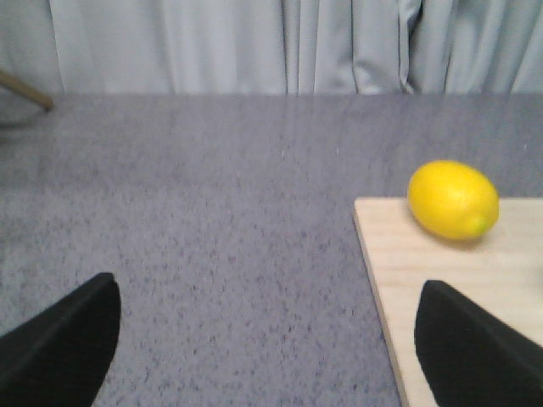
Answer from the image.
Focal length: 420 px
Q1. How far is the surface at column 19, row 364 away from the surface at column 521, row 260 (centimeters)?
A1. They're about 38.6cm apart.

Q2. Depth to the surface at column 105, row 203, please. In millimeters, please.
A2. 452mm or so.

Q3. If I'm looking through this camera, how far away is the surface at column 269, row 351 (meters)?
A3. Maybe 0.309m.

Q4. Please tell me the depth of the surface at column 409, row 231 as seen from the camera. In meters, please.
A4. The depth is 0.386m.

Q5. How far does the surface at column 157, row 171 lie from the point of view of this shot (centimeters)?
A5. About 50.2cm.

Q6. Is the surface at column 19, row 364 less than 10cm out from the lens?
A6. yes

